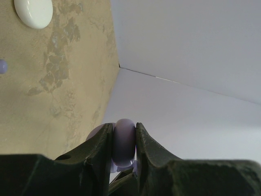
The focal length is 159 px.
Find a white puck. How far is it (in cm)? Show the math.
Position in the image: (34, 12)
Edge pixels: (17, 14), (52, 14)
Size in the image = 52 - 17 = 35 px
Real size ≈ 4.1 cm
Distance = focal length · real size / size in the image = 159 · 4.1 / 35 = 18.6 cm
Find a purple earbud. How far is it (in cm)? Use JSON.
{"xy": [2, 66], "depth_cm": 17.1}
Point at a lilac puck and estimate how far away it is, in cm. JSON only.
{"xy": [124, 139], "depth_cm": 12.8}
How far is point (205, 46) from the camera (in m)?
0.57
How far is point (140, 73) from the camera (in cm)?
91.7
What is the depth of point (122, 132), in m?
0.13
